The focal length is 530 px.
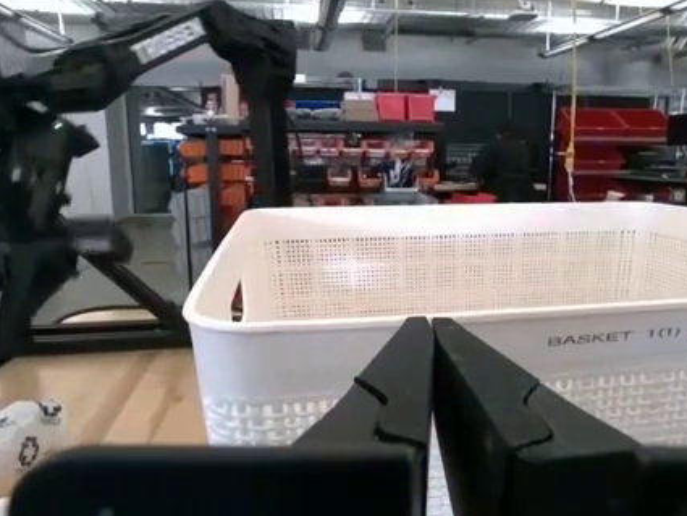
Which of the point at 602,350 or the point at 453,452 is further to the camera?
the point at 602,350

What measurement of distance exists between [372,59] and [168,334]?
13.590 feet

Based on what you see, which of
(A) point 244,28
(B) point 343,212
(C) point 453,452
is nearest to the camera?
(C) point 453,452

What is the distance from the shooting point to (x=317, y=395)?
0.149 metres

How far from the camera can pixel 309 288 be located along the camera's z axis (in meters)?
0.425

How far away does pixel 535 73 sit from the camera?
441.8 centimetres

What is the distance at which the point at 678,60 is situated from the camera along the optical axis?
14.685ft

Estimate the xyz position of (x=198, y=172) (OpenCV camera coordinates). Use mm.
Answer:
(-673, -399, 2461)

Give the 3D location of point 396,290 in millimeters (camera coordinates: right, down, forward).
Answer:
(45, 27, 432)

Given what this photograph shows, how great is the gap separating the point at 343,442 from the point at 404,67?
4.687 meters

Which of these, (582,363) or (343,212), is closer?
(582,363)

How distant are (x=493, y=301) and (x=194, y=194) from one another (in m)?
2.147

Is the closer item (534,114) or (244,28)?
(244,28)

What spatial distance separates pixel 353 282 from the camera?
0.428 meters

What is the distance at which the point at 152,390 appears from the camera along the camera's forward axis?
582 millimetres

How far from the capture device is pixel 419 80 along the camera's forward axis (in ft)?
14.528

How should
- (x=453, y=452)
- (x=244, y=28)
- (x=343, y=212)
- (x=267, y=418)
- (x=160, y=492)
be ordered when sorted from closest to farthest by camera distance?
(x=160, y=492), (x=453, y=452), (x=267, y=418), (x=343, y=212), (x=244, y=28)

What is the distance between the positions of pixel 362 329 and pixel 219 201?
7.601 feet

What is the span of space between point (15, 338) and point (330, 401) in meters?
0.663

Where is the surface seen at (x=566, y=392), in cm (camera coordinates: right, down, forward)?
(6.9, 4.1, 15.7)

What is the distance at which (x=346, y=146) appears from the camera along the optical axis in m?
2.147

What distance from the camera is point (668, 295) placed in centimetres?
41.1

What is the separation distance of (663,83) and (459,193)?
3439 millimetres
